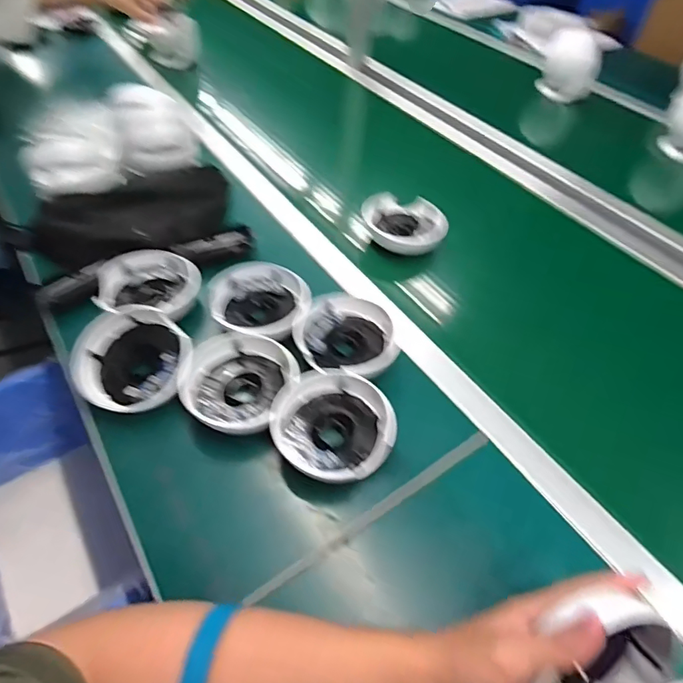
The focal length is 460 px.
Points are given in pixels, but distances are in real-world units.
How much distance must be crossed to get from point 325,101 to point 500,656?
1.521m

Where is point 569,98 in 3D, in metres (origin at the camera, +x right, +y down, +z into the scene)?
(0.541, -0.575, 1.086)

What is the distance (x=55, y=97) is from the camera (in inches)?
50.25

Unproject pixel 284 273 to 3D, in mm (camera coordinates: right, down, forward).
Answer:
(-74, -89, 597)

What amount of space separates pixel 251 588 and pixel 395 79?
1.105 meters

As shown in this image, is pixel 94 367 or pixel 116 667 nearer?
pixel 116 667

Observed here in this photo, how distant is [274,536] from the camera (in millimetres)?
433

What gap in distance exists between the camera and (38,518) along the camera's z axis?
2.658ft

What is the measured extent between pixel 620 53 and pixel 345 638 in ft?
5.281

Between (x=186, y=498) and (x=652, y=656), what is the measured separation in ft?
1.307

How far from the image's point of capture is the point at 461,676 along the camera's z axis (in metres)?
0.292

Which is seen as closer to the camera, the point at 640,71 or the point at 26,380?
the point at 26,380

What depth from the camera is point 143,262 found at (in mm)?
607

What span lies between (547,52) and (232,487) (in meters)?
1.170

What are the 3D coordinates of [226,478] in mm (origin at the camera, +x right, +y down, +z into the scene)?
(-117, 139, 464)

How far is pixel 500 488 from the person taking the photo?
47.2cm

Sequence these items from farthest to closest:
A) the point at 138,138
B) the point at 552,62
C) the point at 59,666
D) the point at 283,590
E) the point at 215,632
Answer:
the point at 552,62 → the point at 138,138 → the point at 283,590 → the point at 215,632 → the point at 59,666

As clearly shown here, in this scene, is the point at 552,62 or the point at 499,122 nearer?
the point at 552,62

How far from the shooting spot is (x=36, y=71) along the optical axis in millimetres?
1172

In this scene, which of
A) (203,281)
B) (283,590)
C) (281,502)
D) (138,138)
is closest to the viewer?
(283,590)

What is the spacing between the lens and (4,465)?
0.762 m

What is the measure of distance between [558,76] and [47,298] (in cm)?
114.9

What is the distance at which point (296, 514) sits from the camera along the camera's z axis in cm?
44.4
